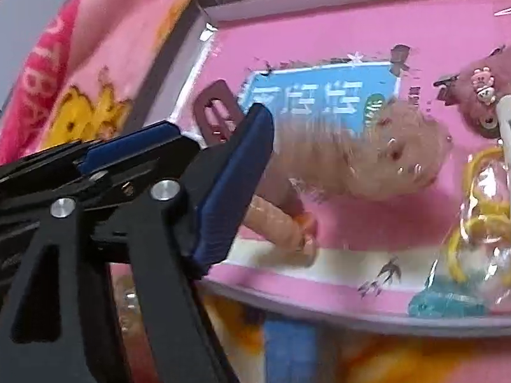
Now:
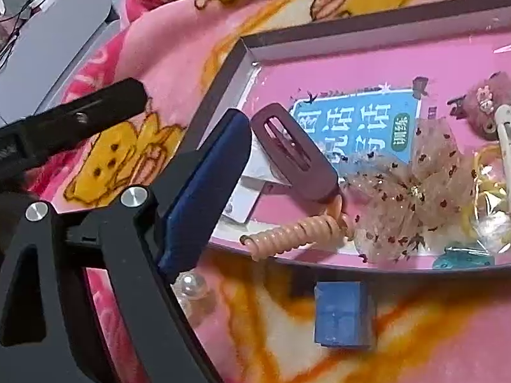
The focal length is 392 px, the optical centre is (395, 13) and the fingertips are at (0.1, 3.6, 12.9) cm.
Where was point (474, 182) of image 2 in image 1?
[466, 198]
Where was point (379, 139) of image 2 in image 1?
[347, 128]
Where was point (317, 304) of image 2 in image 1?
[266, 348]
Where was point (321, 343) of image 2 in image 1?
out of view
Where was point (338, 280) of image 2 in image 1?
[290, 323]
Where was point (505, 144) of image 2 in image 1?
out of view
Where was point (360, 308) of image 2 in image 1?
[317, 358]
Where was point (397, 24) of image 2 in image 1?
out of view
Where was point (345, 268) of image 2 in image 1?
[298, 309]
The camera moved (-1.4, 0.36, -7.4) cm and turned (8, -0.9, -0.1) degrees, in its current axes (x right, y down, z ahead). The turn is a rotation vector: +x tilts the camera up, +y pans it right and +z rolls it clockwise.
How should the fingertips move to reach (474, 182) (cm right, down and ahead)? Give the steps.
In image 1: (466, 198)
Lens distortion: large, but it mostly cancels out here
With the camera's turn undone = (466, 198) rotated by (-8, 0.9, 0.1) degrees = (478, 271)
Parallax in y = 271 - 182 = 89 px
Pixels from centre = 271 - 13 = 258 px
Depth = (focal length × move down - pixels from centre × move ahead) / parallax = (392 × 0.36 - 258 × (-7.4)) / 89 = (141.12 - (-1909.2)) / 89 = 2050.32 / 89 = 23.0 cm
Right of the camera ≈ 5.0 cm
Down from the camera ≈ 10.9 cm
From the fingertips = (right, down, depth) - fingertips = (5.0, 10.9, 23.0) - (0.1, 3.6, 12.9) = (4.9, 7.3, 10.1) cm
If I closed now, would that point be between the fingertips? no
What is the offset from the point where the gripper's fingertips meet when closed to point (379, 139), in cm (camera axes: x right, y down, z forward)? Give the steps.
In image 1: (347, 128)
Lens distortion: small
With the camera's turn undone = (347, 128) rotated by (-8, 0.9, 0.1) degrees = (351, 190)
Parallax in y = 190 - 139 = 51 px
Pixels from centre = 190 - 13 = 177 px
Depth = (focal length × move down - pixels from centre × move ahead) / parallax = (392 × 0.36 - 177 × (-7.4)) / 51 = (141.12 - (-1309.8)) / 51 = 1450.92 / 51 = 28.4 cm
Right of the camera ≈ -1.2 cm
Down from the camera ≈ 9.5 cm
From the fingertips = (right, down, depth) - fingertips = (-1.2, 9.5, 28.4) - (0.1, 3.6, 12.9) = (-1.3, 5.9, 15.5) cm
If I closed now, would that point be between the fingertips? no
